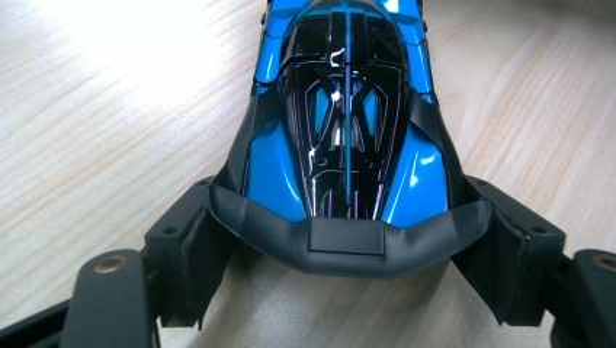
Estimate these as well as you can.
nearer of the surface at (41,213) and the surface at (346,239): The surface at (346,239)
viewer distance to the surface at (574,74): 5.7 in
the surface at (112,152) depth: 4.8 in
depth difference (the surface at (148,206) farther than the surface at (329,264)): 1.9 in
